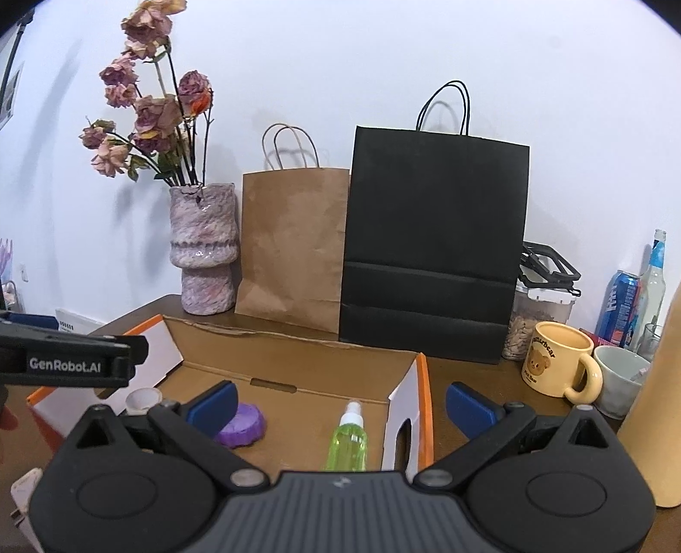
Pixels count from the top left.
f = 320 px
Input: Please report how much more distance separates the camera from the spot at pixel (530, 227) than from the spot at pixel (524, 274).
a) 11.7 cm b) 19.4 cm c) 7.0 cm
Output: c
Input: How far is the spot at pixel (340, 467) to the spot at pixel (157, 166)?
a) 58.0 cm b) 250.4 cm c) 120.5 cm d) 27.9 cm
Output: a
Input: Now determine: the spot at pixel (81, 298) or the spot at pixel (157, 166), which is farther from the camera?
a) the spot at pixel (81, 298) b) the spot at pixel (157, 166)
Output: a
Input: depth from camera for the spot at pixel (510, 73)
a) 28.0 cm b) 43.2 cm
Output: b
